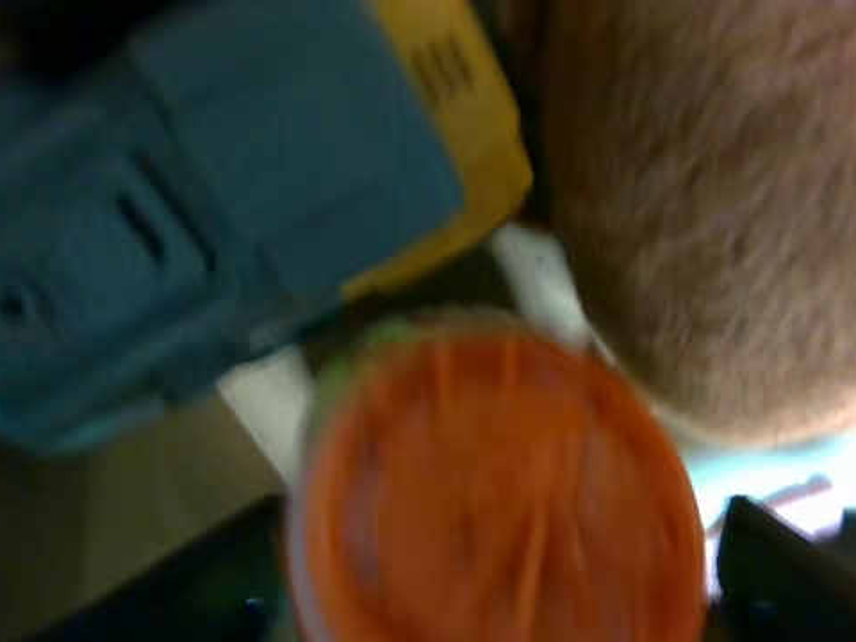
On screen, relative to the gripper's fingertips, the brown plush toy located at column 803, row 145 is higher.
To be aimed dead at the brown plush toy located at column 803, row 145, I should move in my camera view up.
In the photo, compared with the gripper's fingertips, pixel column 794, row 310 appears higher.
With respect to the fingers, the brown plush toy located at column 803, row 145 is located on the right.
